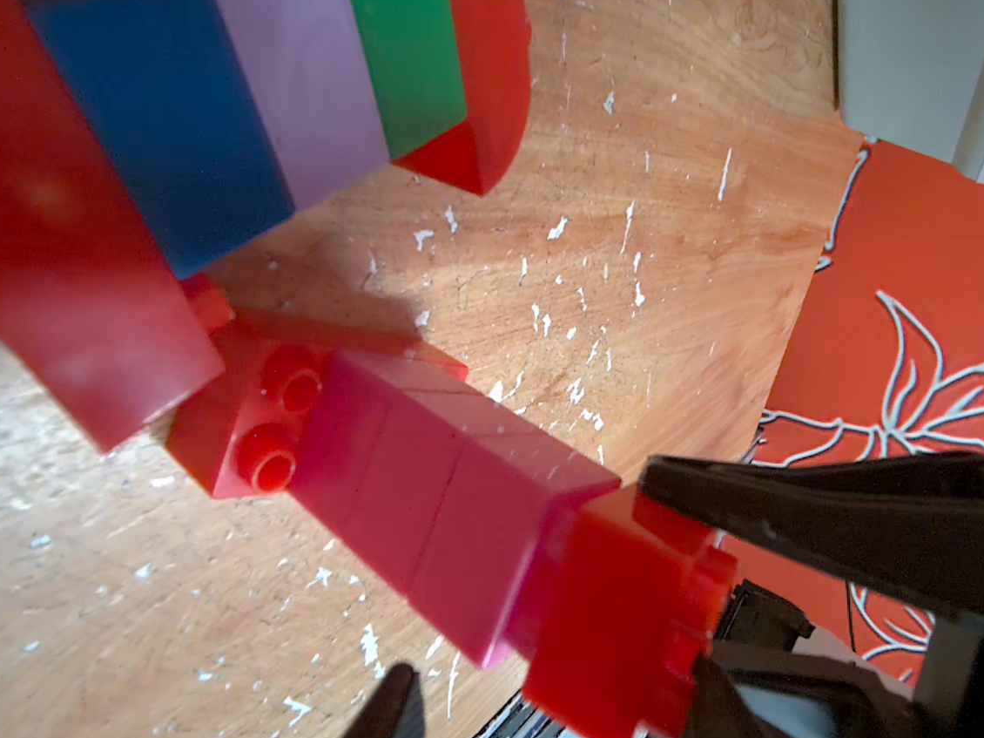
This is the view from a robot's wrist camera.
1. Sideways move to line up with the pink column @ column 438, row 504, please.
The arm's lateral step to align the jaws with the pink column @ column 438, row 504 is 0.7in left.
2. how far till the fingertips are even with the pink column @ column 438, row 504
The axial distance from the jaws to the pink column @ column 438, row 504 is 0.7in.
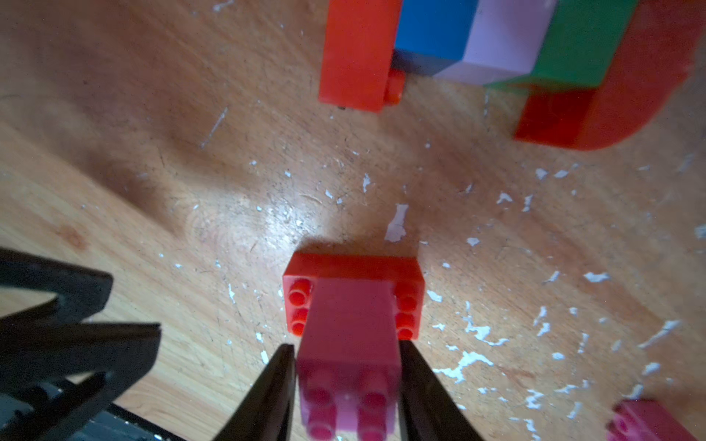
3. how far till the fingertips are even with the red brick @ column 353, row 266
The axial distance from the jaws to the red brick @ column 353, row 266 is 1.3in.
